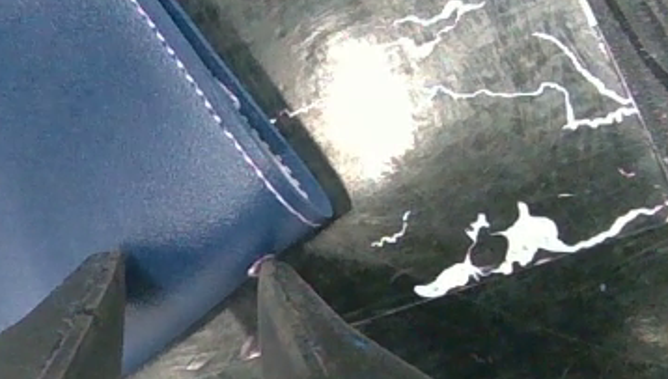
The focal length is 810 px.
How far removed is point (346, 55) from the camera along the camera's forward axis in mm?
150

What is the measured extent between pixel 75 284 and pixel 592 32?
0.303 feet

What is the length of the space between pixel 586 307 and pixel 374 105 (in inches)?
1.95

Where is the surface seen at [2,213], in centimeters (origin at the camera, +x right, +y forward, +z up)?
(-6.5, 15.1, -0.5)

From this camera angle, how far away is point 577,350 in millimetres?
145

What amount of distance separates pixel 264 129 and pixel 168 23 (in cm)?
2.5

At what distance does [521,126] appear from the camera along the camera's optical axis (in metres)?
0.14

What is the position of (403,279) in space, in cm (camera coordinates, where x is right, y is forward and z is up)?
(1.2, 15.1, -1.6)

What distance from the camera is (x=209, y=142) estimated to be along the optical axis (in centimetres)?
13.8

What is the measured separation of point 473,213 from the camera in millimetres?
147

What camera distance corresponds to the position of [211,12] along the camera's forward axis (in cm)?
15.5

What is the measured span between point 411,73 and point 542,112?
23 mm

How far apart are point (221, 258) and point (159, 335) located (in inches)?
0.83

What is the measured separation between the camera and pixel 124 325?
148mm

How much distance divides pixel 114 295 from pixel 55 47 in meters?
0.05

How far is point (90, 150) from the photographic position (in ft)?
0.47

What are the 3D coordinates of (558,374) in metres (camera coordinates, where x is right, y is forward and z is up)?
(0.038, 0.146, -0.032)

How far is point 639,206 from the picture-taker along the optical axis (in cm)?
14.0
